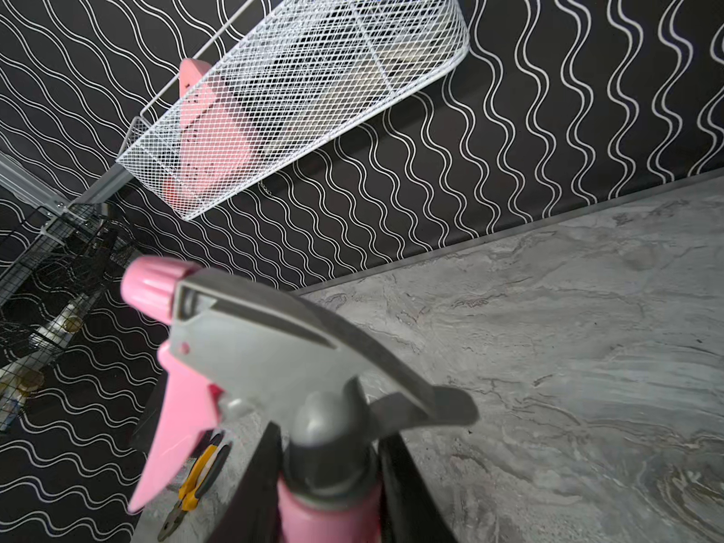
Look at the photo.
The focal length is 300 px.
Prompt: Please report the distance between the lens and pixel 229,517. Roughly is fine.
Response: 6 cm.

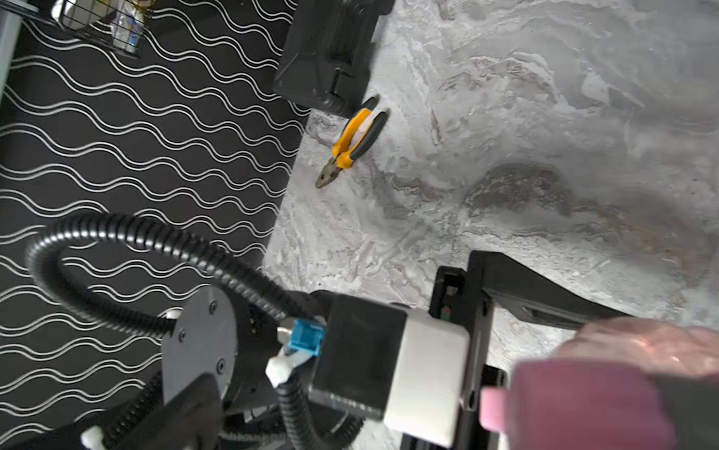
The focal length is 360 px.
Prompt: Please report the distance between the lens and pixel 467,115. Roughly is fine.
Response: 42 cm.

